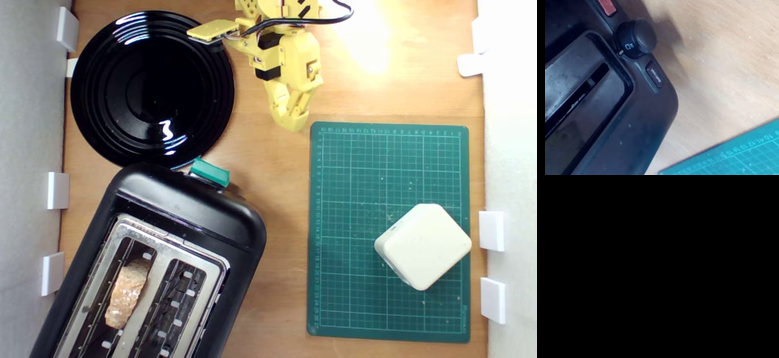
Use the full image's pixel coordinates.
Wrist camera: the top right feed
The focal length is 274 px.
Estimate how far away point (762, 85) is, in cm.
31.6
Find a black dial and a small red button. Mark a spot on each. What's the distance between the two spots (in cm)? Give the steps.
Black dial: pixel (636, 38), depth ~ 25.8 cm
Small red button: pixel (603, 0), depth ~ 26.1 cm
Difference in the image plane ~ 4.7 cm
Depth difference = 26.1 - 25.8 = 0.3 cm
Total distance = sqrt(difference in the image plane**2 + depth difference**2) = sqrt(4.7**2 + 0.3**2) = 4.7 cm
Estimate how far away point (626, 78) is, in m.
0.268
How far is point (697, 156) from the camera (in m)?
0.456
